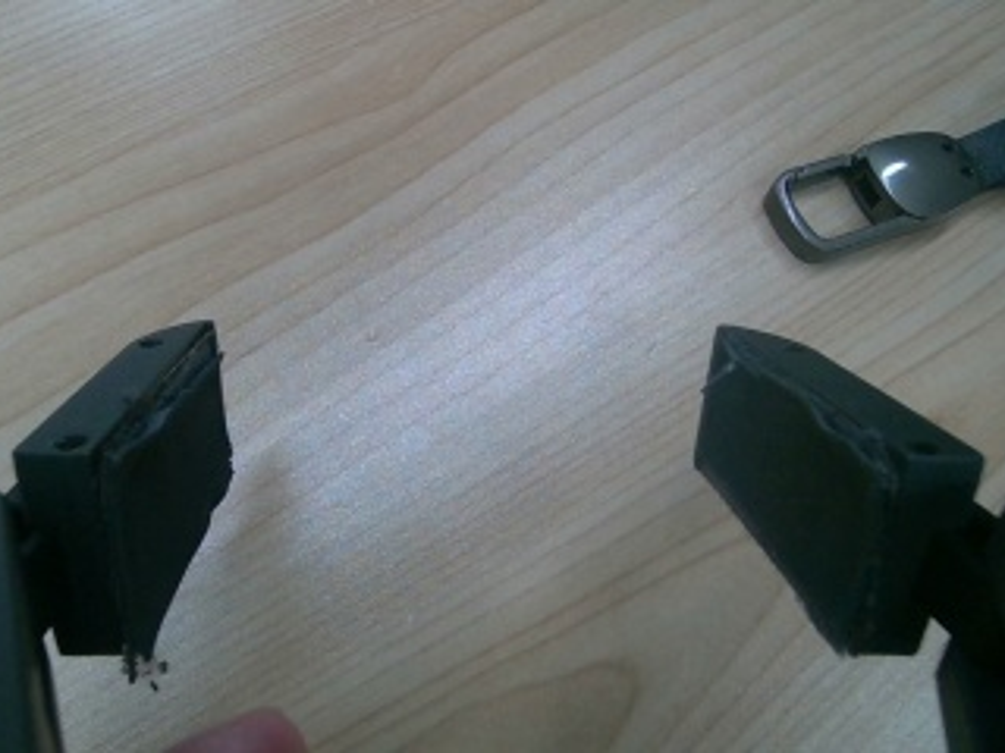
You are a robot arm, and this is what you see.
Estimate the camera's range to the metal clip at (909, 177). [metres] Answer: It's roughly 0.142 metres from the lens.
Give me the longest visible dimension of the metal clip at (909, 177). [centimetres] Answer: I'd guess 4.4 centimetres.
